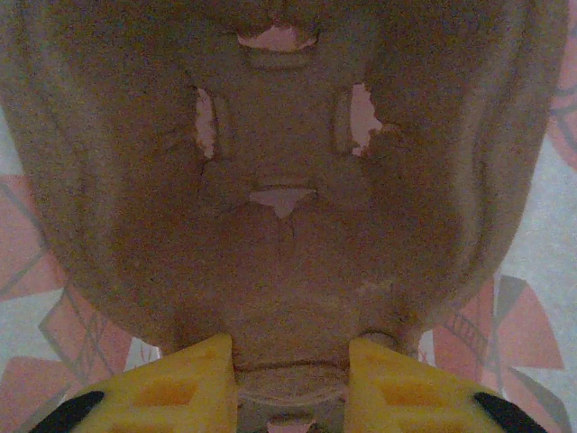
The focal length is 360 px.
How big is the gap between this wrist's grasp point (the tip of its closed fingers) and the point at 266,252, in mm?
28

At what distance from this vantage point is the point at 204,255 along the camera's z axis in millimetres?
96

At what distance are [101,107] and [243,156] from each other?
1.56 inches

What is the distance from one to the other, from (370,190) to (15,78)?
0.09m

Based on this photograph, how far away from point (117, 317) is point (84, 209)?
0.094ft

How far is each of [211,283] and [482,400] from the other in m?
0.06

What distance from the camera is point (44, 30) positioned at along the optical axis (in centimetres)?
6.5

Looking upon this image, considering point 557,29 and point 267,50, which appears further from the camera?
point 267,50

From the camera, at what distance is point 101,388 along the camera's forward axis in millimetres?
66

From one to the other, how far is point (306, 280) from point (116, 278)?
4.6cm

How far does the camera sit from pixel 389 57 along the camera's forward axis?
89mm

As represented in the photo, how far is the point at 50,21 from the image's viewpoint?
6.5 centimetres

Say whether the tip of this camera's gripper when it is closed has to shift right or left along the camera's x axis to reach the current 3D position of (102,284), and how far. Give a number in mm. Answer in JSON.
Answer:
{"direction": "left", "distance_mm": 46}

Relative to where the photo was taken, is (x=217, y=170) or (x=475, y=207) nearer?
(x=475, y=207)

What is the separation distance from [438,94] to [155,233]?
0.253 feet

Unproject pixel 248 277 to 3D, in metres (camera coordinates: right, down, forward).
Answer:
(-0.010, 0.015, 0.090)

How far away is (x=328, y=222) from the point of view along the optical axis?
0.10 m

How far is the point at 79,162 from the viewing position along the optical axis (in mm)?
74

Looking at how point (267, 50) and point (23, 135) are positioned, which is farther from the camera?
point (267, 50)

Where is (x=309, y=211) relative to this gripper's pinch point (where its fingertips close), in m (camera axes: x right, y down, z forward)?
(0.006, -0.038, 0.011)

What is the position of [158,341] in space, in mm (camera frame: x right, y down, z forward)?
(-33, 31, 90)

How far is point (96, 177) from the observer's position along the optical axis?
76 millimetres

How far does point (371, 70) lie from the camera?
0.10m

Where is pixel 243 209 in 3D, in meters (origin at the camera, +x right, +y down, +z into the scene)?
(-0.013, -0.003, 0.106)
